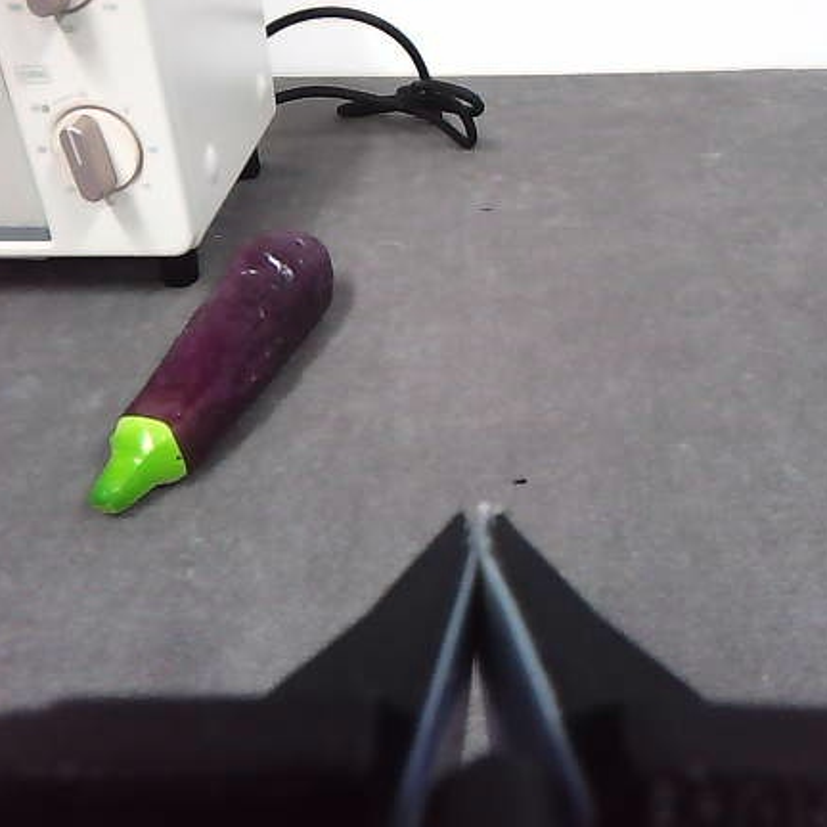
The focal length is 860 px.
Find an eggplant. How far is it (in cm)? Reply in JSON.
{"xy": [272, 295], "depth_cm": 35.8}
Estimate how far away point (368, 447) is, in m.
0.33
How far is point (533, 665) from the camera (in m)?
0.09
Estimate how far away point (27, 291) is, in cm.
42.6
